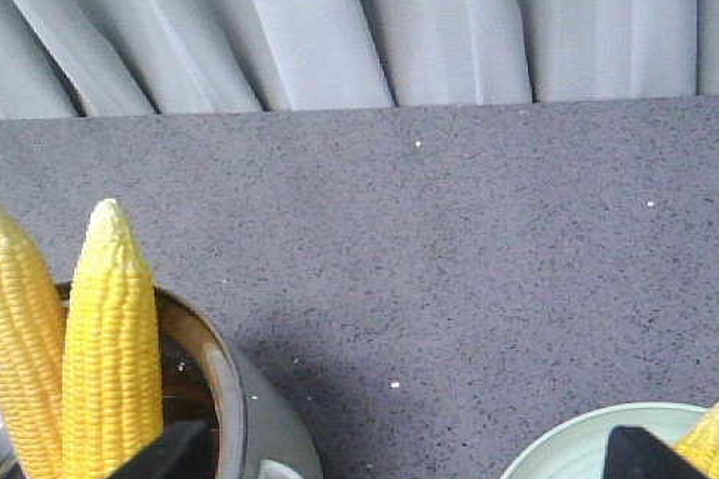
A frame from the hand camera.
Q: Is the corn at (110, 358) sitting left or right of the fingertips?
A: The corn at (110, 358)? left.
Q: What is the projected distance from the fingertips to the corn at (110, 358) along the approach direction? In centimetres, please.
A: 21.6 cm.
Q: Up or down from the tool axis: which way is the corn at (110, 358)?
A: It's down.
